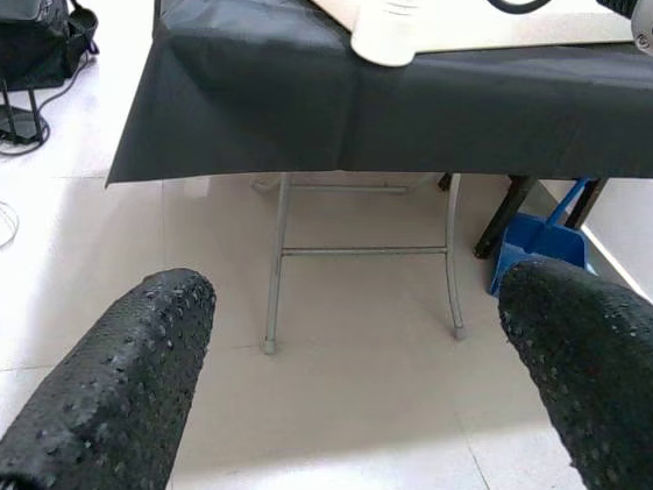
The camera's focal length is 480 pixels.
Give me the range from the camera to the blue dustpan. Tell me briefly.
The distance between the lens and the blue dustpan is 133.5 cm.
